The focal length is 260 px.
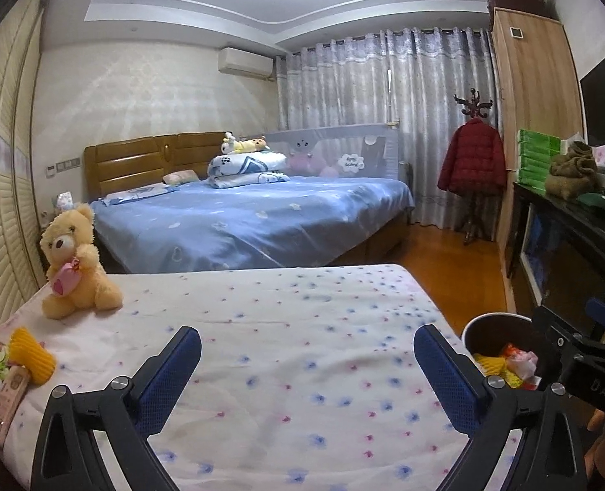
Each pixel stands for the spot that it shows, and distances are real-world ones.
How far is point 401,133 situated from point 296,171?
1165 millimetres

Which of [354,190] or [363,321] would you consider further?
[354,190]

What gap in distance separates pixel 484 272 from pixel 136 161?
117.92 inches

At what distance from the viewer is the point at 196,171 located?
99.22 inches

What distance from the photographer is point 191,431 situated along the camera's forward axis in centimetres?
18.3

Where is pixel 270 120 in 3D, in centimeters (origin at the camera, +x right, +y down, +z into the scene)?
(-44.5, -173.3, 328.0)

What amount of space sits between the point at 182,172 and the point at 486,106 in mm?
2956

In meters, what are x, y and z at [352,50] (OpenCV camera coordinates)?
(0.553, -2.249, 2.308)

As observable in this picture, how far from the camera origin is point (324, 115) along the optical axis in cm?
283.0

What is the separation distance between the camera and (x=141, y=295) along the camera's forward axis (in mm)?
427

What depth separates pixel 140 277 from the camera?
499 millimetres

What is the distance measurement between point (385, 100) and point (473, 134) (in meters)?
1.02

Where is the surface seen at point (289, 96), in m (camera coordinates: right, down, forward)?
(-0.184, -1.955, 2.998)

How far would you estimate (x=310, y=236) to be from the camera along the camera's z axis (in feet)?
2.83

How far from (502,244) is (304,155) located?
1905 mm

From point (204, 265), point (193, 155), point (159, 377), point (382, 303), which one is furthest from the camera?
point (193, 155)

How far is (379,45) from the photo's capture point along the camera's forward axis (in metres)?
2.13

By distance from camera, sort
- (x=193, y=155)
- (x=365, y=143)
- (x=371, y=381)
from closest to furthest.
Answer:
1. (x=371, y=381)
2. (x=365, y=143)
3. (x=193, y=155)

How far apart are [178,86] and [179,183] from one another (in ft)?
3.66

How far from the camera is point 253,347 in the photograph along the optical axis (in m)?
0.31

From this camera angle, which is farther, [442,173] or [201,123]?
[201,123]

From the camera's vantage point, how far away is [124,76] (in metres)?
1.64

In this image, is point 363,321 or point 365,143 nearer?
point 363,321
